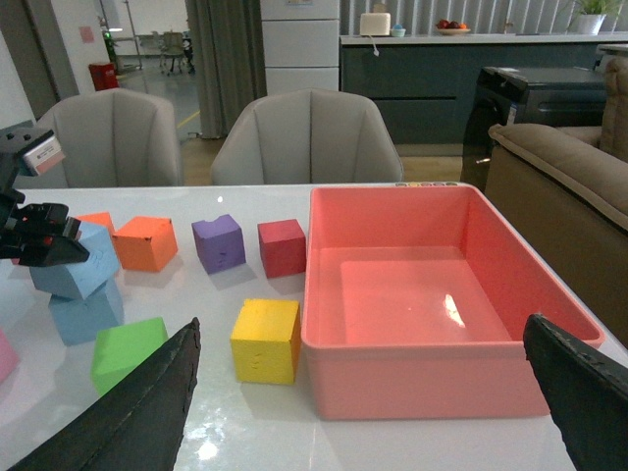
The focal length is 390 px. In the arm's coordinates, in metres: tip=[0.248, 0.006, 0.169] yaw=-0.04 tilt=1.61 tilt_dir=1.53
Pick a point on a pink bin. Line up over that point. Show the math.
Pink bin: pixel (412, 378)
Spot straight below the gripper: below the picture
Gap right in the picture ≈ 0.069 m
Gap up in the picture ≈ 0.161 m
Picture right, in the arm's axes = (cos(yaw), sin(yaw)) = (cos(-0.04), sin(-0.04)) = (0.999, -0.040)
Picture up, in the arm's axes = (-sin(yaw), cos(yaw)) = (0.040, 0.999)
Move = gap right × picture right + gap up × picture up = 0.069 × (0.999, -0.040) + 0.161 × (0.040, 0.999) = (0.075, 0.158) m
Goal = tip + move = (0.248, 0.006) + (0.075, 0.158) = (0.323, 0.164) m
Length of the move = √(0.075² + 0.158²) = 0.175 m
Already lined up (within 0.02 m)? 0.175 ≥ 0.02, so no
